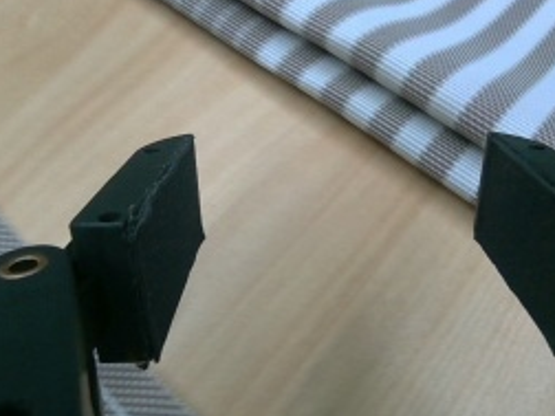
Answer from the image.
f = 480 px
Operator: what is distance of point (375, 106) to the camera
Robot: 177 mm
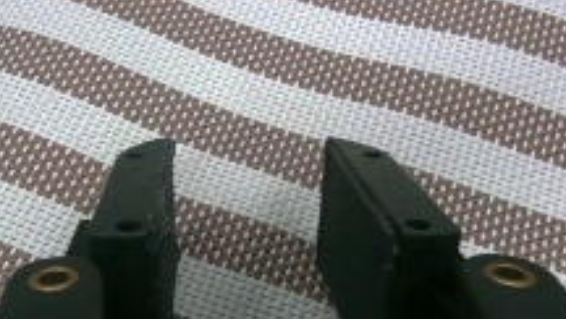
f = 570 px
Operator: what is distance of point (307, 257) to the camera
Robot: 115 mm
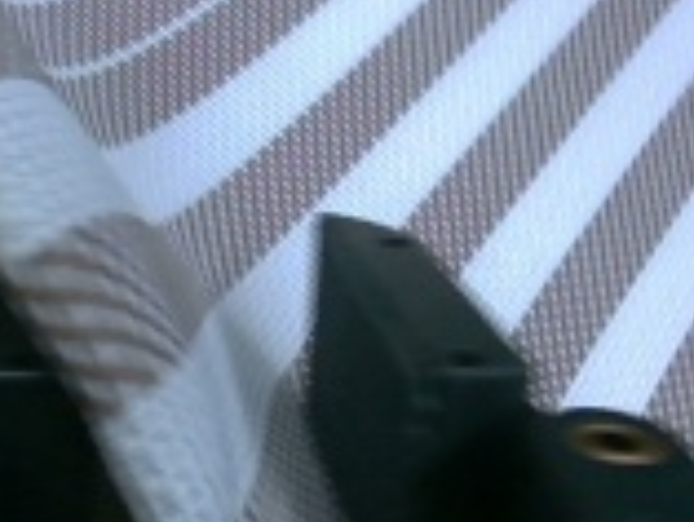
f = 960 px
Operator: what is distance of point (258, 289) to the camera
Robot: 127 mm
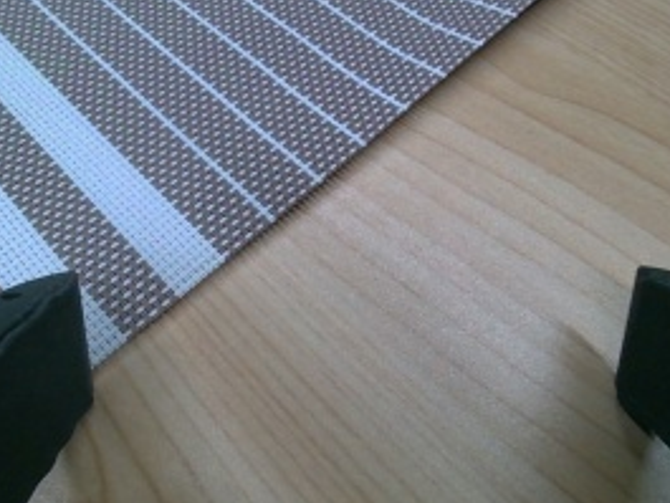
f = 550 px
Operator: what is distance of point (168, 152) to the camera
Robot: 120 mm
